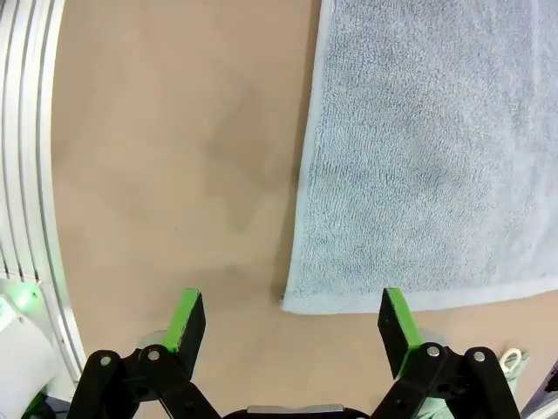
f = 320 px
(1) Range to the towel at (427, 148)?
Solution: 17.6 cm
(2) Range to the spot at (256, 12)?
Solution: 14.3 cm
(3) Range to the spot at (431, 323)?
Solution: 22.3 cm
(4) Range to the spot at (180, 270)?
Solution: 18.5 cm
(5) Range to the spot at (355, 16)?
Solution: 14.8 cm
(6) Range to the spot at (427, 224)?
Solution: 19.3 cm
